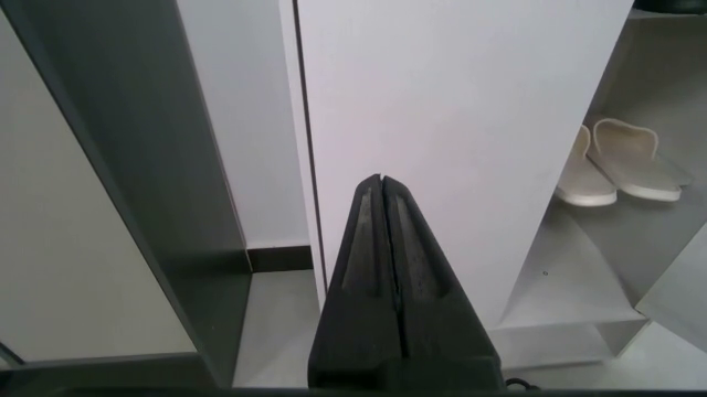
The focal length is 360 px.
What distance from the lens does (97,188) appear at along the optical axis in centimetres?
30.8

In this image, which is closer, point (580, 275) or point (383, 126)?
point (383, 126)

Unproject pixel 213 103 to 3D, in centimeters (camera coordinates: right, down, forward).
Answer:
(-19.8, -14.4, 53.3)

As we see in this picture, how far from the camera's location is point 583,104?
0.289 m

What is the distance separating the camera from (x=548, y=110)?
11.44 inches

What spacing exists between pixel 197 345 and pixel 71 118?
13.09 inches

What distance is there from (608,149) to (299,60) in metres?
0.423

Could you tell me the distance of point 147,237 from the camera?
361 millimetres

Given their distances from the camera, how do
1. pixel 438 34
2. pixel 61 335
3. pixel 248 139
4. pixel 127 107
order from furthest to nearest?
pixel 248 139
pixel 61 335
pixel 127 107
pixel 438 34

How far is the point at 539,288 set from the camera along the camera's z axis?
562 mm

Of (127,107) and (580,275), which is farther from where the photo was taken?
(580,275)

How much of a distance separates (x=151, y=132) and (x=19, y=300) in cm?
23.9

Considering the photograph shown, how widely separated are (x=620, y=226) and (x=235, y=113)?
1.990 ft

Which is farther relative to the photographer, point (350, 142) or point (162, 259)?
point (162, 259)

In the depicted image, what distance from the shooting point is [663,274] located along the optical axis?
47.3 cm

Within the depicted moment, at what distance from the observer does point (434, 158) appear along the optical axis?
1.020 feet

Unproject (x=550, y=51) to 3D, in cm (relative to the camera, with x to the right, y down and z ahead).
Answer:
(14.3, -10.7, 26.0)

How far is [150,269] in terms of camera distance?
0.381 meters

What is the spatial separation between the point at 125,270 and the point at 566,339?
0.660 meters

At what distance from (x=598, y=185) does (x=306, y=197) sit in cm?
32.8

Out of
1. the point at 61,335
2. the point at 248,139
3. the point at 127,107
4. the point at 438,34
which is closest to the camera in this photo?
the point at 438,34

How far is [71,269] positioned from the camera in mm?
373

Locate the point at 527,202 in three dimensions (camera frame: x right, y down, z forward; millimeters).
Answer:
(172, 0, 354)
